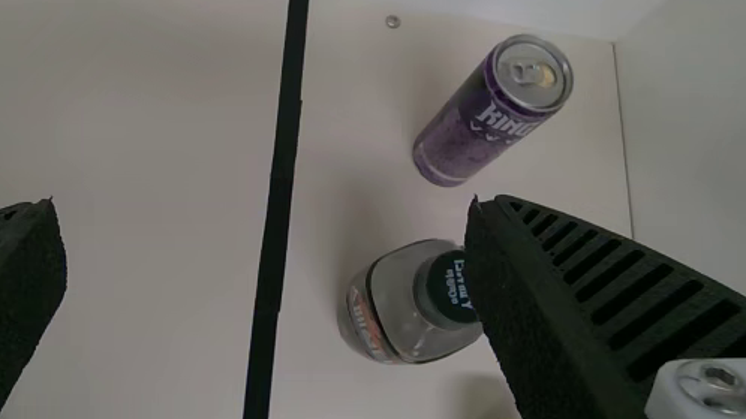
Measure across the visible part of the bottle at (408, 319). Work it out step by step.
Real size: about 6.5 cm
Edges: (392, 252), (419, 364)
Size in pixels = sqrt((419 - 392)^2 + (364 - 252)^2) = 115 px
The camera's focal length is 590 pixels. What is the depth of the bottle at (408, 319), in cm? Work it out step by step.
Depth = focal length * real size / size in pixels = 590 * 6.5 / 115 = 33.3 cm
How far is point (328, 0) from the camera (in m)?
0.541
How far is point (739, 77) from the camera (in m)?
0.429
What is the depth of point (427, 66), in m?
0.534
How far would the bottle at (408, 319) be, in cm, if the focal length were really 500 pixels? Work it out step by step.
Depth = focal length * real size / size in pixels = 500 * 6.5 / 115 = 28.3 cm
